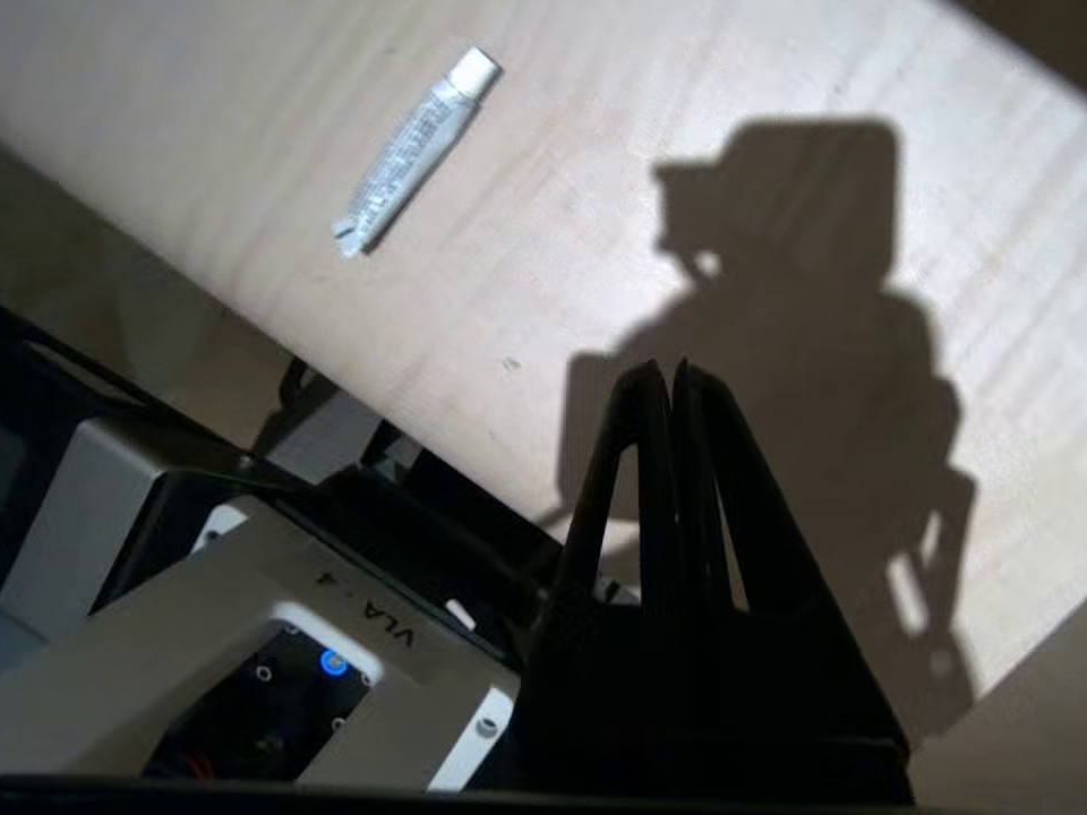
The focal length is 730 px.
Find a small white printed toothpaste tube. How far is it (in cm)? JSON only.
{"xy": [428, 134], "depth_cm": 21.8}
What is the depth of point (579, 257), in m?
0.228
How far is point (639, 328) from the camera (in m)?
0.230
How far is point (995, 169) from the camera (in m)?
0.201
